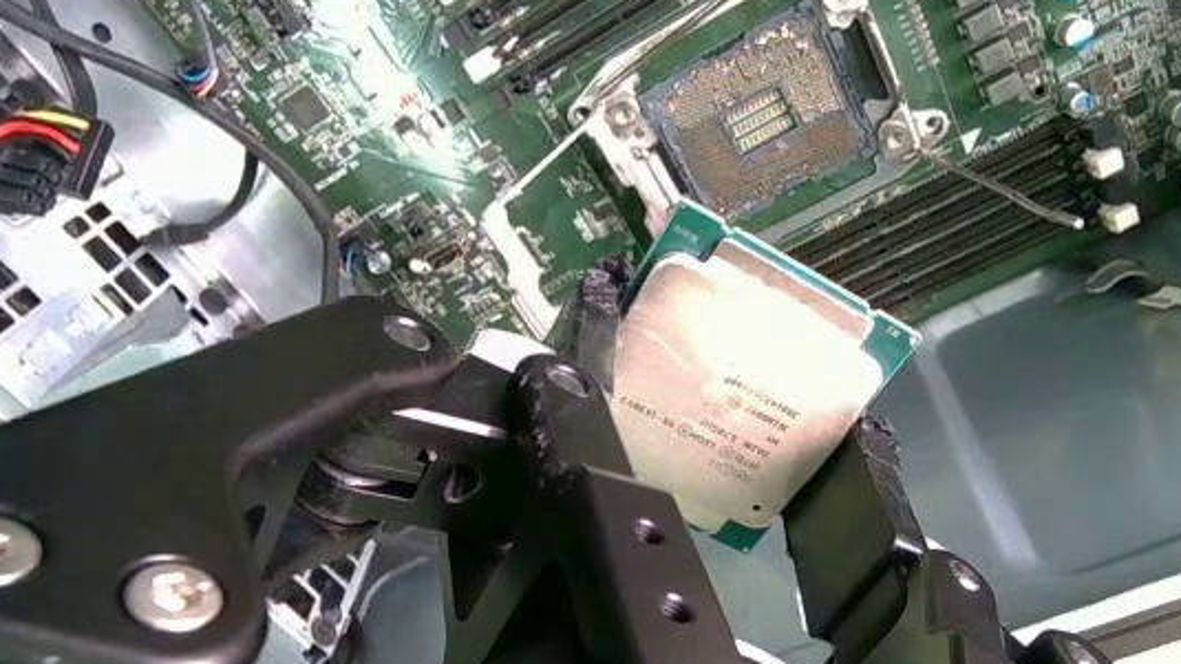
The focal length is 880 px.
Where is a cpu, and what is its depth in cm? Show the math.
Location: (742, 389)
Edges: (620, 319), (837, 446)
Size in pixels = √((837 - 620)² + (446 - 319)²) = 251 px
True size ≈ 4.2 cm
Depth = focal length × true size / size in pixels = 880 × 4.2 / 251 = 14.7 cm
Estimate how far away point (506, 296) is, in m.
0.308
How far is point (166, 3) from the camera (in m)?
0.253
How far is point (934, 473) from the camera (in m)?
0.254
